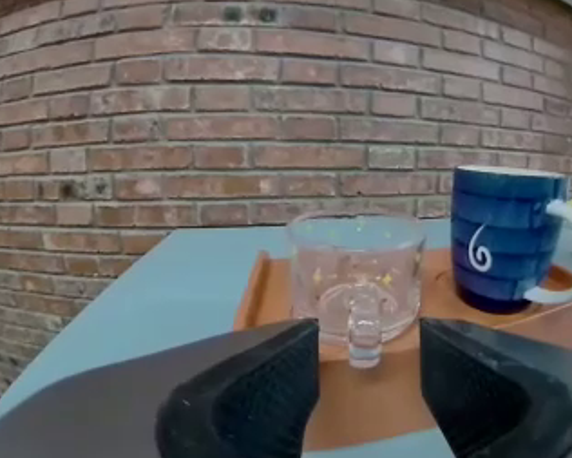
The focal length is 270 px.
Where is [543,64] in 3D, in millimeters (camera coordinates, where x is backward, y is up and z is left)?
(-442, 451, -683)

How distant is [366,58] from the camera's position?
1.573ft

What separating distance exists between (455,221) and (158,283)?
1.167ft

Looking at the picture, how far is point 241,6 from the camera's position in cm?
45.8

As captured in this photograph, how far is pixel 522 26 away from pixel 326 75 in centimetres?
57.5

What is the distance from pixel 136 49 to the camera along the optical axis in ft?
1.60

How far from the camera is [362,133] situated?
20.68 inches

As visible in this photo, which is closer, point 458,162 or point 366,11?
point 366,11

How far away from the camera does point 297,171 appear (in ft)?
1.81

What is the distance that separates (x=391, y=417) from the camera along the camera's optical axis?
0.13 m

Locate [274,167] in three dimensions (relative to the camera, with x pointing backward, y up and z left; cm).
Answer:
(-55.0, 12.3, 2.6)

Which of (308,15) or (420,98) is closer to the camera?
(308,15)

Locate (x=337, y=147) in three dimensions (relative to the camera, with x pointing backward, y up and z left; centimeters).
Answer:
(-53.5, 16.7, -10.1)

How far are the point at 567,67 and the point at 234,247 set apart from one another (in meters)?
1.02

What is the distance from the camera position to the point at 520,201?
105 millimetres

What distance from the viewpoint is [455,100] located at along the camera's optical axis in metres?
0.49

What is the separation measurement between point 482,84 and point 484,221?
604mm

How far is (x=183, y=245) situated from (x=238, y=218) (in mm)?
127

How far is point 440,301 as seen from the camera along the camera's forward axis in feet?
0.52

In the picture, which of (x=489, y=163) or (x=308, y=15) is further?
(x=489, y=163)

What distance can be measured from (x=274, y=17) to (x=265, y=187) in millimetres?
348
